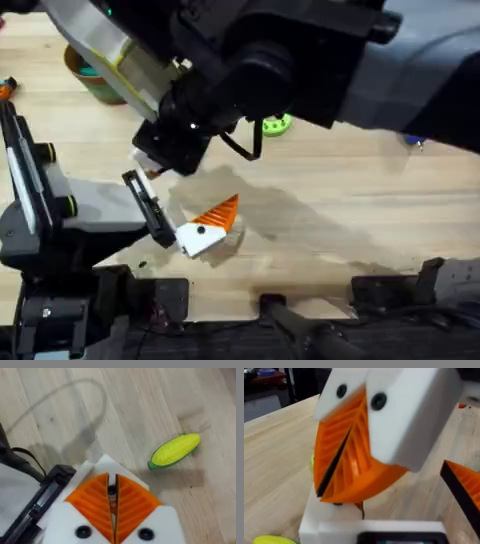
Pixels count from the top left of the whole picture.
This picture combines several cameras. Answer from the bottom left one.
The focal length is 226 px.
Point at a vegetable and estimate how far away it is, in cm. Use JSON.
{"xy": [175, 450], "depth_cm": 34.8}
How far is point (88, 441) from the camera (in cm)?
38.9
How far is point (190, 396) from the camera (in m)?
0.376
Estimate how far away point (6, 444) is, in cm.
39.3
